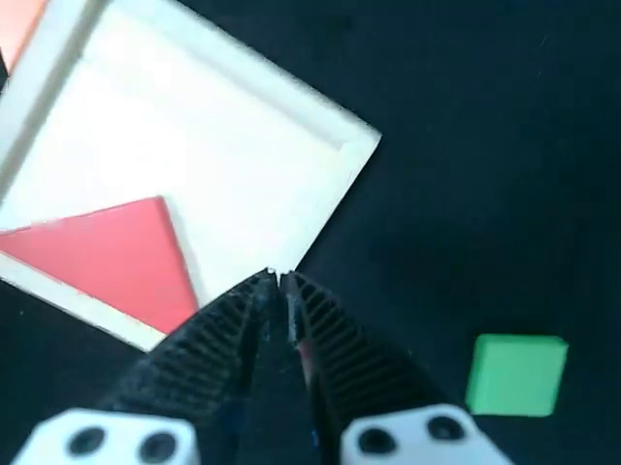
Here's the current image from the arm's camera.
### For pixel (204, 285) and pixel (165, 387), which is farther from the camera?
pixel (204, 285)

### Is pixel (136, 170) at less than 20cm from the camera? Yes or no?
yes

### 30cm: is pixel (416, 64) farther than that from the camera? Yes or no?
no

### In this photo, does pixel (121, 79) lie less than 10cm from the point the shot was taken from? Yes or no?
no

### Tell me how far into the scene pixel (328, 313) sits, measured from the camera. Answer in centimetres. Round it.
roughly 11cm

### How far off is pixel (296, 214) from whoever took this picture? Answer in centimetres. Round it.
roughly 18cm

